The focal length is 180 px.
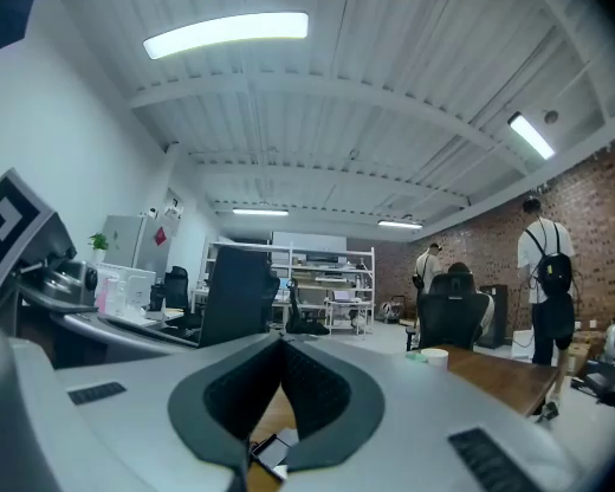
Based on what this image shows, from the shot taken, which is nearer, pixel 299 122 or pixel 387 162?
pixel 299 122

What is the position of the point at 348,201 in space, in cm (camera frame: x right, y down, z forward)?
(85.2, -91.3, 365.1)

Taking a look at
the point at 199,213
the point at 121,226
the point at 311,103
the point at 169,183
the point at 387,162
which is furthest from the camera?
the point at 199,213

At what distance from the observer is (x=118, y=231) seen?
105.6 cm

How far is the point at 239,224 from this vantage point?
388.5 cm

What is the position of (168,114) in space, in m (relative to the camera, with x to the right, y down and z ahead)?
(-1.590, -1.593, 1.446)

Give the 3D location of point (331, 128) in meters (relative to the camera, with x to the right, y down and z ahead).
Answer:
(0.315, -1.382, 1.903)

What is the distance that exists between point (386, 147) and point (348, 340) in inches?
120.93

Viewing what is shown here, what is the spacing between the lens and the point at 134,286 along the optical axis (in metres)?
0.72

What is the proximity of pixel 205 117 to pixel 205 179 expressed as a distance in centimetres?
143.4

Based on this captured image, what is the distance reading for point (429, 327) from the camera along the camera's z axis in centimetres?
109.2

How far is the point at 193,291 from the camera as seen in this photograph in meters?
2.74

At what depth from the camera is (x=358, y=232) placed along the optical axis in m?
4.37

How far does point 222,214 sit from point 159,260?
8.845 ft

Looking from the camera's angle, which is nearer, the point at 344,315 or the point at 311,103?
the point at 311,103

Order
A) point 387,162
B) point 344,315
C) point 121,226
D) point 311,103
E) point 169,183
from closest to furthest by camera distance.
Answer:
1. point 121,226
2. point 311,103
3. point 169,183
4. point 387,162
5. point 344,315

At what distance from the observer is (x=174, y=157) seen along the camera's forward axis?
73.21 inches

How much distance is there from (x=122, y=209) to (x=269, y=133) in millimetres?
1936

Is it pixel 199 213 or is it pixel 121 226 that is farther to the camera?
pixel 199 213

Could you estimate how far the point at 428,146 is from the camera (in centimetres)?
197.9

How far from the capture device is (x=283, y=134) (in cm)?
199.8

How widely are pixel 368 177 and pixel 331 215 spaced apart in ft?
4.78

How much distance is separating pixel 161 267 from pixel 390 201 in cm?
393.0
